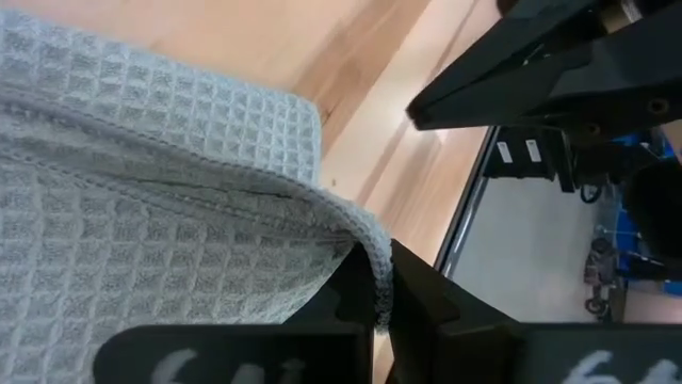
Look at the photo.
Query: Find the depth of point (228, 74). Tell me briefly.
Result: Close to 15.0cm.
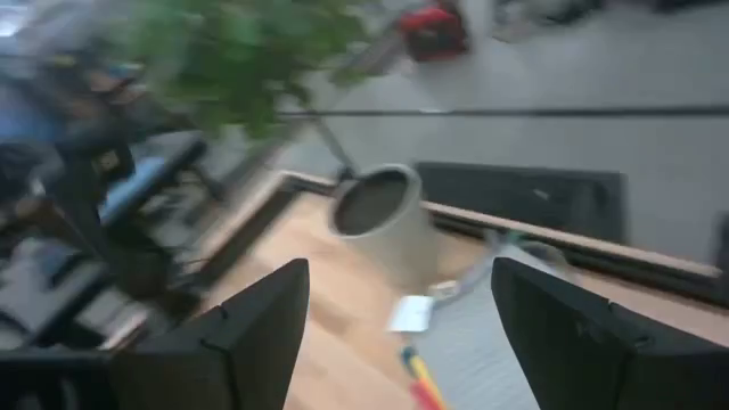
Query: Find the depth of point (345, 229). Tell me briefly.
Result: Close to 48.9cm.
